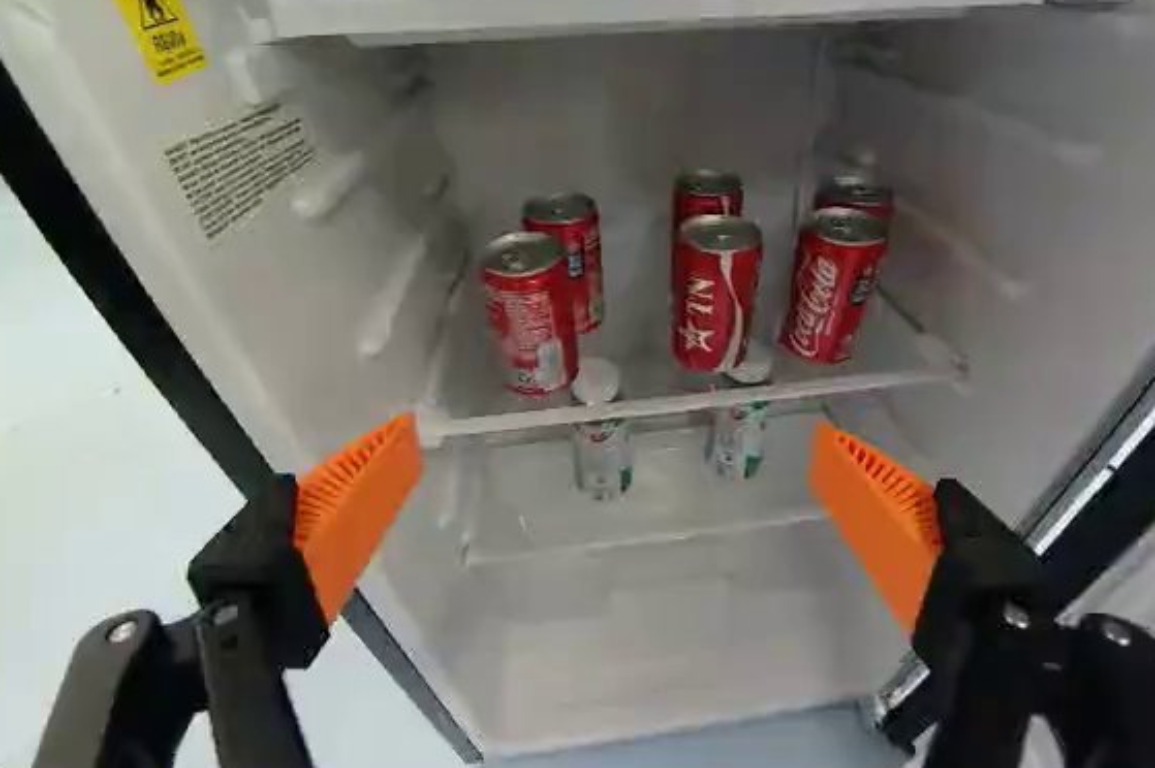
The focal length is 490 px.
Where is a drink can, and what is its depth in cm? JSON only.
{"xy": [718, 248], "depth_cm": 31.0}
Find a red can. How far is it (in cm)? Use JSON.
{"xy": [841, 242], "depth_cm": 31.5}
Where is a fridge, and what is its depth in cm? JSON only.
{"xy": [277, 52], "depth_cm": 21.2}
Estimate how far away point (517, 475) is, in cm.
49.0
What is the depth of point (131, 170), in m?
0.14
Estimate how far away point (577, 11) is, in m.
0.21
